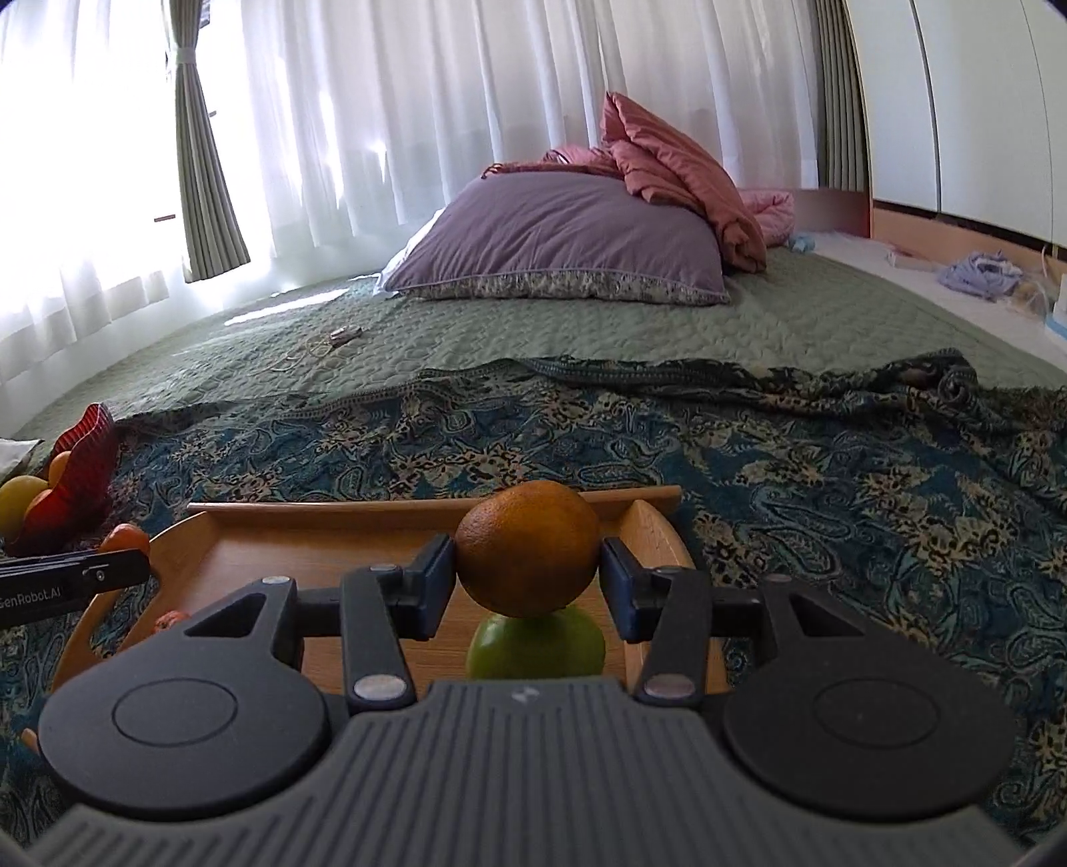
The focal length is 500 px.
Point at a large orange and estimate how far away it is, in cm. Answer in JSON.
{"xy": [527, 546], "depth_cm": 12.9}
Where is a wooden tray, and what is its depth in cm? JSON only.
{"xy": [227, 546], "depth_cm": 31.4}
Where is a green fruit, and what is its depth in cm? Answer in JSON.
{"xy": [561, 642], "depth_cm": 16.7}
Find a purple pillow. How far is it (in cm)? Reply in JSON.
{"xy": [527, 233], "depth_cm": 86.9}
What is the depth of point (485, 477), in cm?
37.8
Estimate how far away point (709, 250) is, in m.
0.775
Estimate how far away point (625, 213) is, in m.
0.826
